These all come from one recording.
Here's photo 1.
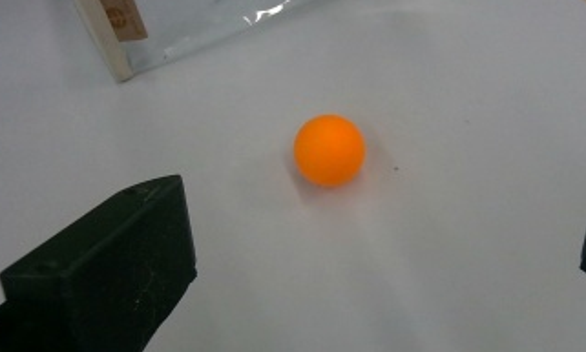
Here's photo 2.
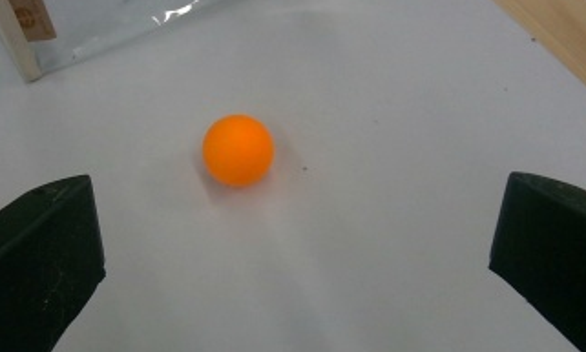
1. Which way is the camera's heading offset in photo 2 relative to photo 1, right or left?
right
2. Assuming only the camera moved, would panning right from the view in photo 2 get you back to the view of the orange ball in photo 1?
no
